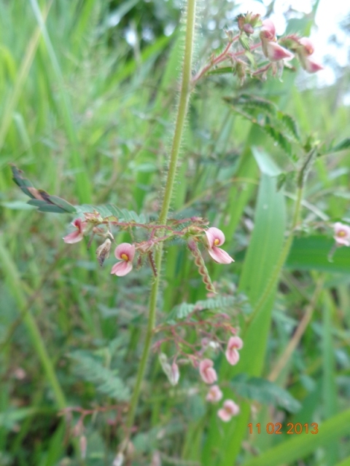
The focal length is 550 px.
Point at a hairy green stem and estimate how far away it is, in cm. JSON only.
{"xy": [280, 260], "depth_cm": 29.9}
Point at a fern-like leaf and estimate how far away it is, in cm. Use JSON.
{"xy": [200, 306], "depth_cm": 26.1}
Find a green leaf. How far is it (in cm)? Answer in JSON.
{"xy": [112, 212], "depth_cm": 22.2}
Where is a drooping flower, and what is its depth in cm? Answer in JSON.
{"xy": [273, 44], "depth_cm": 21.4}
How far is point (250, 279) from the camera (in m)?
0.338
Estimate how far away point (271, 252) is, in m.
0.336
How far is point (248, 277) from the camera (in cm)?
33.9
